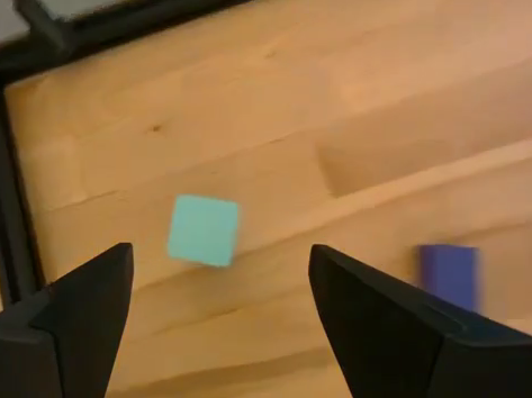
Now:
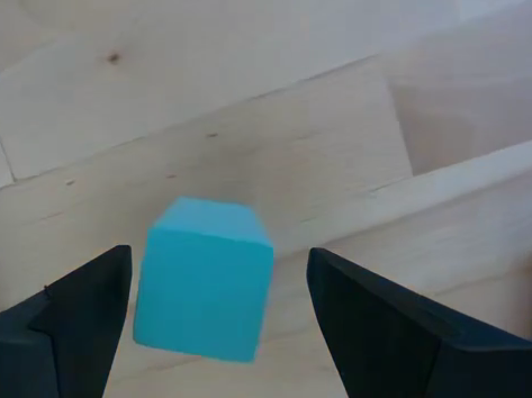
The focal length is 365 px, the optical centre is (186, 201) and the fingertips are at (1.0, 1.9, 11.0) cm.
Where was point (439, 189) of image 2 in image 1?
[348, 206]
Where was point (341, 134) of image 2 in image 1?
[287, 173]
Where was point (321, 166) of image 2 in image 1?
[275, 192]
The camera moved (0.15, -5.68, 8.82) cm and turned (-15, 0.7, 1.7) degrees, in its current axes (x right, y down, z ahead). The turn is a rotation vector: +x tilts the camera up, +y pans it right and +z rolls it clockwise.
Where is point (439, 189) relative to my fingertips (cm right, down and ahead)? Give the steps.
In image 1: (348, 206)
Lens distortion: small
With the camera's turn undone = (348, 206) rotated by (15, -0.7, -1.7) degrees = (347, 104)
Disparity in x = 347 - 439 = -92 px
Pixels from centre = 347 - 186 = 161 px
Depth = (focal length × move right - pixels from centre × move ahead) / disparity = (365 × 0.15 - 161 × 8.82) / (-92) = (54.75 - 1420.02) / (-92) = -1365.27 / (-92) = 14.8 cm
Right of the camera ≈ 10.4 cm
Down from the camera ≈ -0.5 cm
From the fingertips = (right, down, depth) - fingertips = (10.4, -0.5, 14.8) - (1.0, 1.9, 11.0) = (9.4, -2.4, 3.8) cm
If I closed now, would that point be between the fingertips? no
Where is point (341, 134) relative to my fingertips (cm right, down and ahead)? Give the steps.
In image 1: (287, 173)
Lens distortion: small
With the camera's turn undone = (287, 173) rotated by (15, -0.7, -1.7) degrees = (286, 70)
Disparity in y = 70 - 134 = -64 px
Pixels from centre = 70 - 201 = -131 px
Depth = (focal length × move down - pixels from centre × move ahead) / disparity = (365 × (-5.68) - (-131) × 8.82) / (-64) = (-2073.2 - (-1155.42)) / (-64) = -917.78 / (-64) = 14.3 cm
Right of the camera = (x - centre x) × depth / focal length = (341 - 186) × 14.3 / 365 = 6.1 cm
Down from the camera = (y - centre y) × depth / focal length = (134 - 201) × 14.3 / 365 = -2.6 cm
From the fingertips = (right, down, depth) - fingertips = (6.1, -2.6, 14.3) - (1.0, 1.9, 11.0) = (5.1, -4.5, 3.3) cm
If I closed now, would that point be between the fingertips? no
